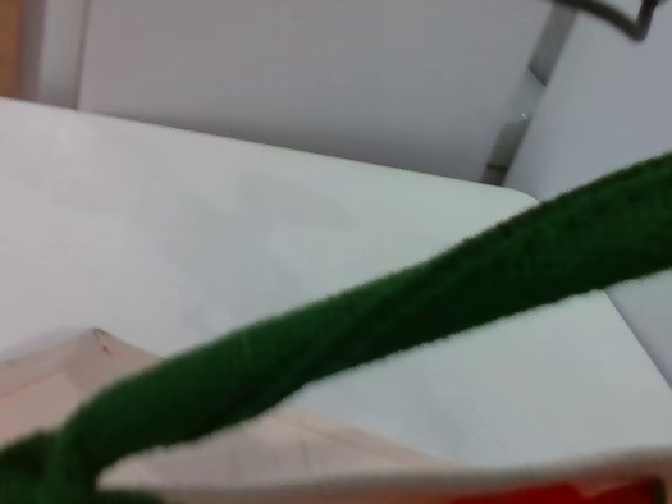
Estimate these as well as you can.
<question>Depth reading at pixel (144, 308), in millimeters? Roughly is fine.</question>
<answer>446</answer>
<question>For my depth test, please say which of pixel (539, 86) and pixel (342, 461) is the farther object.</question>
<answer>pixel (539, 86)</answer>
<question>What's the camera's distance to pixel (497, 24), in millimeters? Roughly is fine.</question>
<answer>714</answer>
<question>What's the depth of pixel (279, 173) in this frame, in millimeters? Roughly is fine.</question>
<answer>638</answer>
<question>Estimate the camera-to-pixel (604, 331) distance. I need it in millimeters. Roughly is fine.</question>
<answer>557</answer>
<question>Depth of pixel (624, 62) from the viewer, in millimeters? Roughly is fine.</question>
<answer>635</answer>
